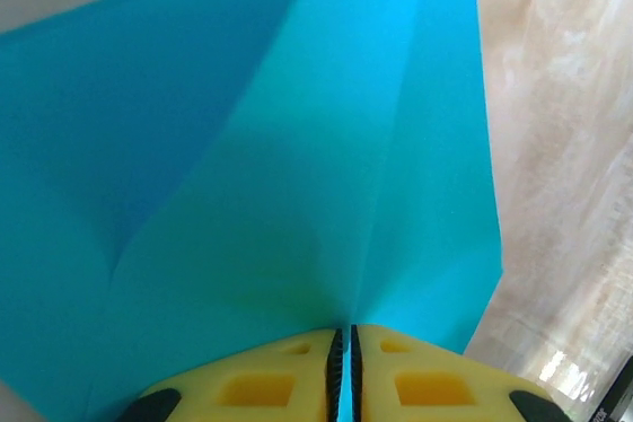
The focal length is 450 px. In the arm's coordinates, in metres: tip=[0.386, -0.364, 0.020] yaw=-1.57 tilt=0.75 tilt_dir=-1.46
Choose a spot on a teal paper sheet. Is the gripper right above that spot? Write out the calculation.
Teal paper sheet: at (238, 155)
Where the gripper would land: (338, 340)
Gap right in the image ≈ -0.020 m
Gap up in the image ≈ 0.046 m
Image right, in the arm's axes = (cos(yaw), sin(yaw)) = (cos(-1.57), sin(-1.57)) = (0.001, -1.000)
Image up, in the arm's axes = (-sin(yaw), cos(yaw)) = (1.000, 0.001)
Move = gap right × image right + gap up × image up = -0.020 × (0.001, -1.000) + 0.046 × (1.000, 0.001) = (0.046, 0.020) m
Target = tip + move = (0.386, -0.364) + (0.046, 0.020) = (0.432, -0.344) m
Distance to move = √(0.046² + 0.020²) = 0.050 m
Lined up (within 0.02 m)? 0.050 ≥ 0.02, so no
